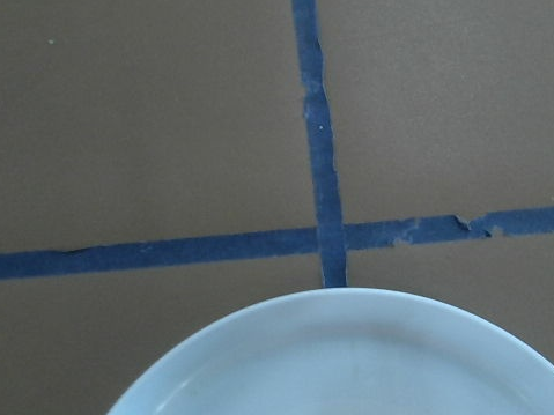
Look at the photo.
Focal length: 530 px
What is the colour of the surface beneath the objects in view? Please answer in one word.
Brown
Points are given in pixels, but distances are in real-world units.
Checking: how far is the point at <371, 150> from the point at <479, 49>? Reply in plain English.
Estimated: 2.4 inches.
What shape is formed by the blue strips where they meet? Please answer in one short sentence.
The blue strips form a cross.
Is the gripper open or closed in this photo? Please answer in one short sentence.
The gripper's fingers are not visible, so its state cannot be determined.
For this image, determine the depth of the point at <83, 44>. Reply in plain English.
That's 8.7 inches.
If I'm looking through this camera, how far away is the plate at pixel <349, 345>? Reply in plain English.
Depth: 7.0 inches.
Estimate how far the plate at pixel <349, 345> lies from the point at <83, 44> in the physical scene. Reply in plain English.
That's roughly 6.2 inches.
